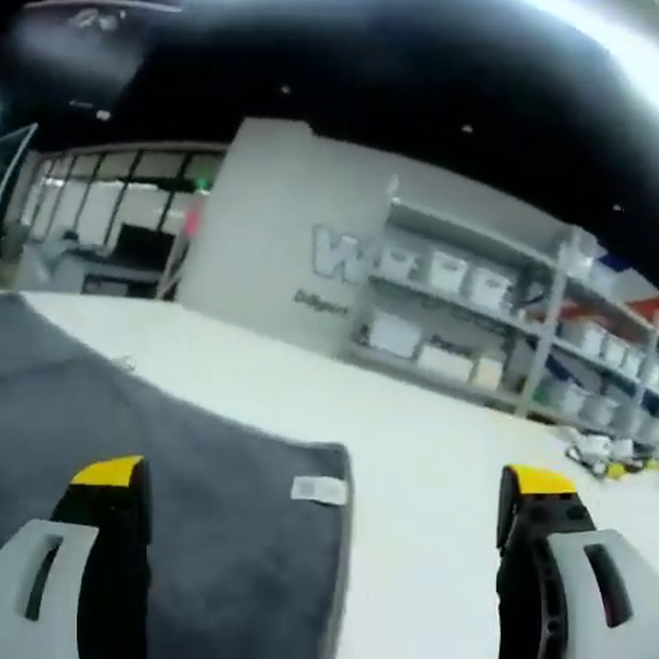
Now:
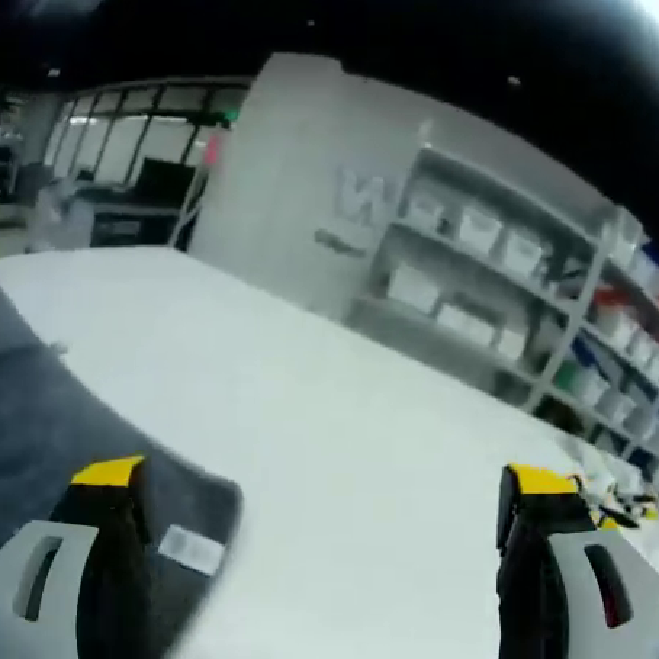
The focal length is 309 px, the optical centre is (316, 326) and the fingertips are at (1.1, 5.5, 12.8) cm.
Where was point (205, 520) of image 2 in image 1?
[323, 468]
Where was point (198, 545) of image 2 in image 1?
[326, 484]
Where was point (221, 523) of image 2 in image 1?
[339, 467]
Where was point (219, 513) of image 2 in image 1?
[334, 461]
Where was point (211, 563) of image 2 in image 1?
[342, 496]
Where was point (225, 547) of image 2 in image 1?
[348, 485]
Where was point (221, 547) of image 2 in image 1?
[345, 485]
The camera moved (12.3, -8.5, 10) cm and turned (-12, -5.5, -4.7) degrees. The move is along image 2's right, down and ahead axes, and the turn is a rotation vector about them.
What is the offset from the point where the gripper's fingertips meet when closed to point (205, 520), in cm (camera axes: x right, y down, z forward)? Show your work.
In image 1: (323, 468)
Lens distortion: too large to triangulate
Estimated depth ≈ 21.9 cm
Right of the camera ≈ -9.8 cm
Down from the camera ≈ 17.1 cm
Offset = (right, down, depth) − fingertips = (-9.8, 17.1, 21.9) − (1.1, 5.5, 12.8) = (-10.9, 11.6, 9.1) cm
If I closed now, would that point be between the fingertips? no
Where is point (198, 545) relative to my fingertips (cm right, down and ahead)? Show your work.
In image 1: (326, 484)
Lens distortion: too large to triangulate
Estimated depth ≈ 19.1 cm
Right of the camera ≈ -9.7 cm
Down from the camera ≈ 17.9 cm
Offset = (right, down, depth) − fingertips = (-9.7, 17.9, 19.1) − (1.1, 5.5, 12.8) = (-10.8, 12.4, 6.3) cm
If I closed now, would that point be between the fingertips? no
